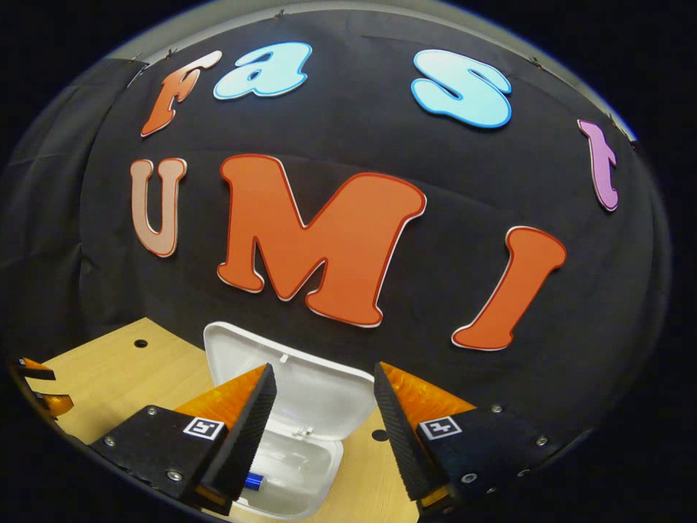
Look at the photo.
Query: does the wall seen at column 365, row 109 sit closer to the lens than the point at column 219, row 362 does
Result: nope
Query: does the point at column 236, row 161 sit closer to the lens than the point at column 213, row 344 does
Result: nope
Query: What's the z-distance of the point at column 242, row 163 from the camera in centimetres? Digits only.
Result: 33.8
